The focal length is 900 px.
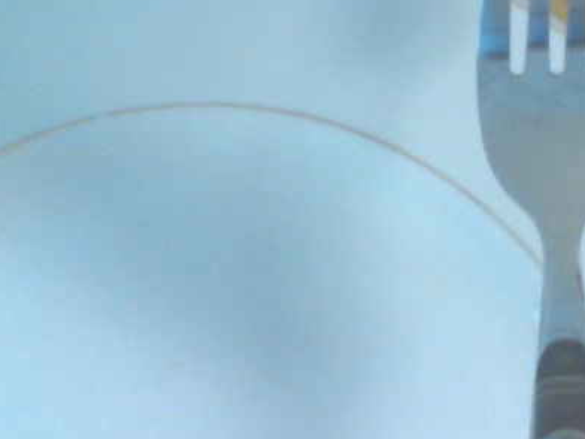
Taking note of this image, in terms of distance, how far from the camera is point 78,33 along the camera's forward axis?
0.18m

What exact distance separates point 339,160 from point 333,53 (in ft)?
0.07

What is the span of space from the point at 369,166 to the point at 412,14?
1.30 inches

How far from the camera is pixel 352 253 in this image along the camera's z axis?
0.19m

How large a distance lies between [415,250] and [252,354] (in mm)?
41

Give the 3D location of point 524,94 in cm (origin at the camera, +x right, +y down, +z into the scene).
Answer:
(3.8, -2.0, 14.6)

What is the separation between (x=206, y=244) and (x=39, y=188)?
3.5 centimetres

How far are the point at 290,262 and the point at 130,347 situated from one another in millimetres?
37

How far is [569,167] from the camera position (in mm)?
142

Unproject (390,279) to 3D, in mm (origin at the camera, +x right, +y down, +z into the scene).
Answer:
(21, 13, 193)

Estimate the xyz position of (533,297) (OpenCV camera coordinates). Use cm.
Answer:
(5.2, 1.7, 19.2)

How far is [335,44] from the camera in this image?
0.606 ft

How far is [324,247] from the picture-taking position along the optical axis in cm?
19.3

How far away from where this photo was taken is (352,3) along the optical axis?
0.18 meters

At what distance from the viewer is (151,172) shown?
191 mm

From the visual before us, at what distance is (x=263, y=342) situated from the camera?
0.19m

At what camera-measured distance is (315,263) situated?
193 mm

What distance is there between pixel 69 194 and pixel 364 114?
63 millimetres
